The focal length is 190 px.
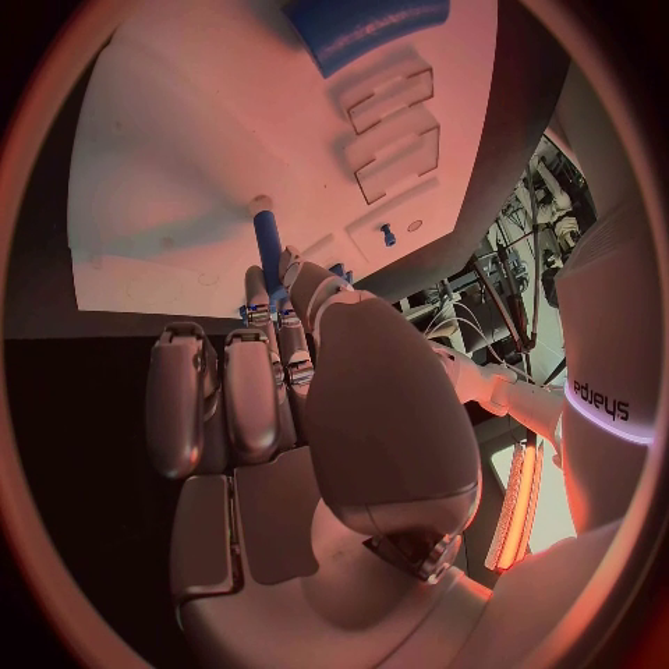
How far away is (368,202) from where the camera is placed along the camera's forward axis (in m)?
0.14

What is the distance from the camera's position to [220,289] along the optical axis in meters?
0.21

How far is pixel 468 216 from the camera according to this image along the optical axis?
0.818 ft

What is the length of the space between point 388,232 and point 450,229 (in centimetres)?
16.9

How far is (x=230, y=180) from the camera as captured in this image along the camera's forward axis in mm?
99

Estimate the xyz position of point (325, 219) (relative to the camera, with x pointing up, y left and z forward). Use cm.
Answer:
(9.1, 0.4, 17.4)

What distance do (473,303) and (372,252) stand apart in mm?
1534

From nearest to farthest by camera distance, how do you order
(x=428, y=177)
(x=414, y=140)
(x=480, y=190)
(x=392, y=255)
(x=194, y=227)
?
1. (x=414, y=140)
2. (x=194, y=227)
3. (x=428, y=177)
4. (x=480, y=190)
5. (x=392, y=255)

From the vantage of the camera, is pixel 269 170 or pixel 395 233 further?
pixel 395 233

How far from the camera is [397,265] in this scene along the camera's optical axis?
0.36 meters

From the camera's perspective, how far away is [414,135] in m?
0.09

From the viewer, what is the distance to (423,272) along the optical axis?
1.530 ft

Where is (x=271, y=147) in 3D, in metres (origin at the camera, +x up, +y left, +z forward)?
(0.094, 0.036, 0.092)

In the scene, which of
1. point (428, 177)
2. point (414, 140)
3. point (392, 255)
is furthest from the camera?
point (392, 255)

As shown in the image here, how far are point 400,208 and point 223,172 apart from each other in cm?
17.5

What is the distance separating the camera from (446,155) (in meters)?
0.13

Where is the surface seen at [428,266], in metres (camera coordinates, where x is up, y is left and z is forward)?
(0.138, -0.255, 0.432)

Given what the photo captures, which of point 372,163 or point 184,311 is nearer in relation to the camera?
point 372,163

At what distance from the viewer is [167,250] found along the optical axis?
0.12m

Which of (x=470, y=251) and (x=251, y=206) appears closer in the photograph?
(x=251, y=206)

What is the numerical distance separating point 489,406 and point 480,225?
0.38 m

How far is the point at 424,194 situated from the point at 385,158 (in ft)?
0.31

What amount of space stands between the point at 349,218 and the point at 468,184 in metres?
0.17
